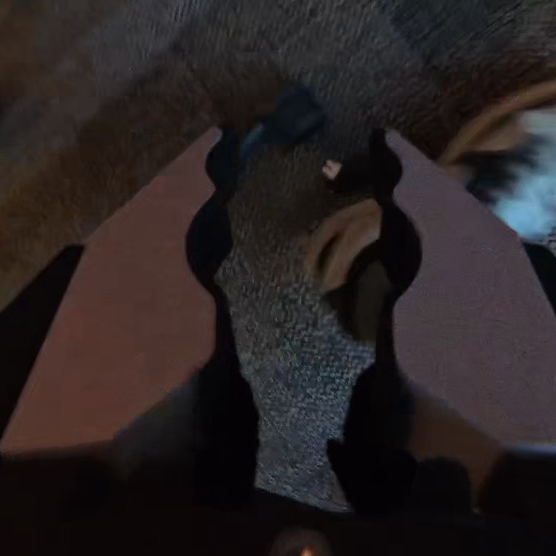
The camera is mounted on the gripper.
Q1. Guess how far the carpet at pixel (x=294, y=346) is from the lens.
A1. About 21.0 inches.

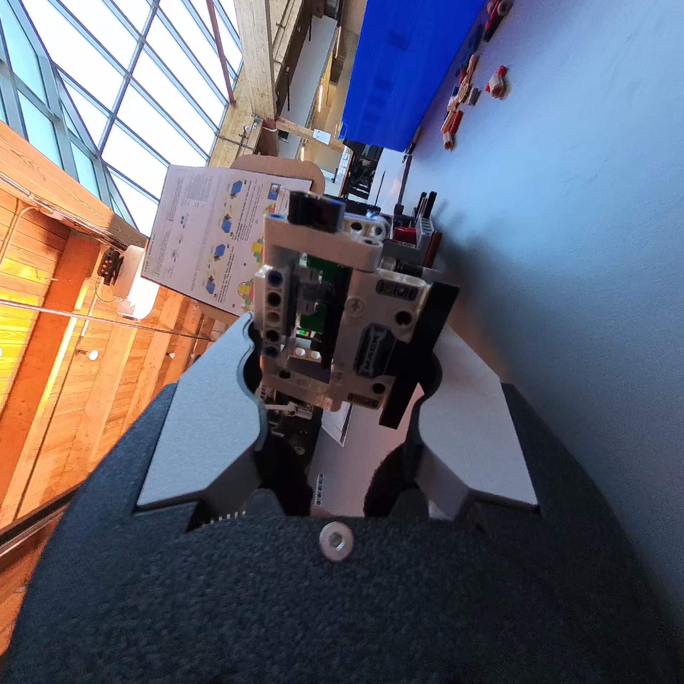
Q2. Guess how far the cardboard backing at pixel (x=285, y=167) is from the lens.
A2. About 21.6 inches.

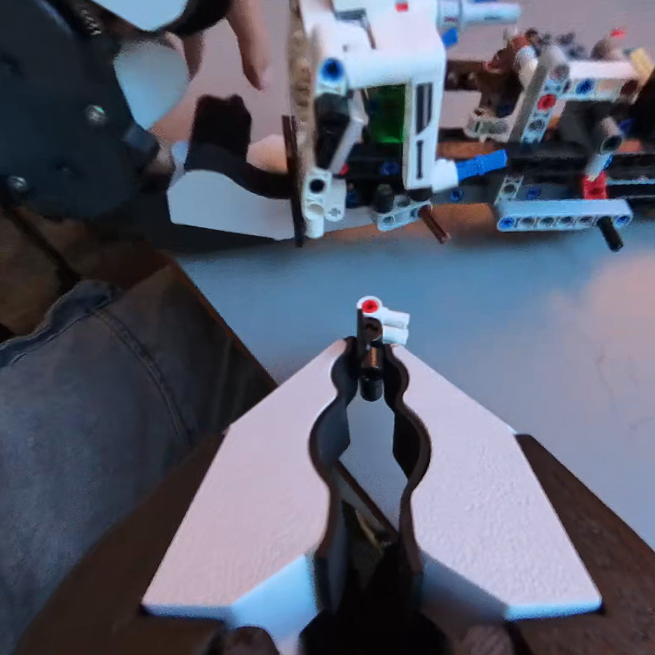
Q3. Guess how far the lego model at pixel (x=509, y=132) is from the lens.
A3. About 6.9 inches.

